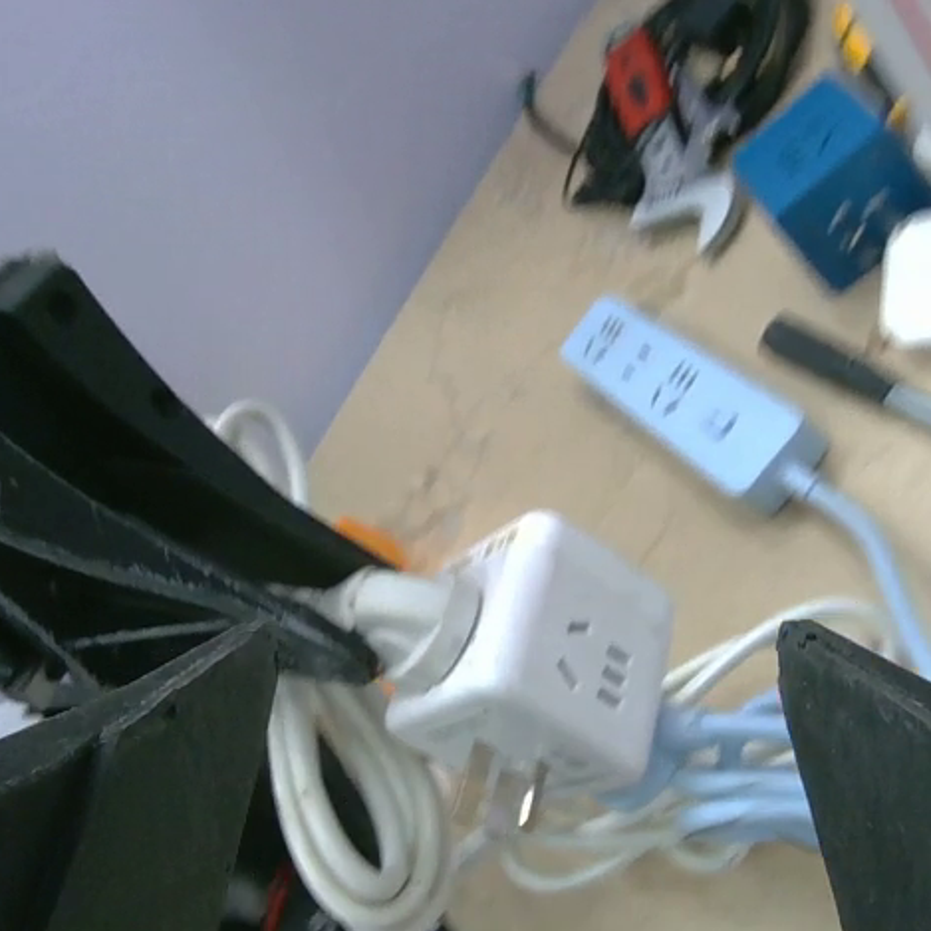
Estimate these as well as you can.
> To make space for a caption beside the white plug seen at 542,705, away from the blue cube seen at 828,173, should the image be padded on the left or right edge?
Left.
> To stretch a string straight from the camera to one object, which needs the longer string, the white plug or the blue cube seen at 828,173?
The blue cube.
> Suppose a robot must pull the power strip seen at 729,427, not push it, so it ends up further off-centre in the image. Which side of the power strip should the gripper hold, right or left?
Right.
> Trimming the image upward from its lower edge, which of the power strip or the blue cube seen at 828,173 is the first to be trimmed off?
The power strip.
> Looking from the camera, where would a wedge on the blue cube seen at 828,173 stop it from drifting sideways into the white plug, left or right?
Left.
> If a ripple spread out evenly in all directions from the camera, which object would it pass second, the white plug or the power strip?
The power strip.
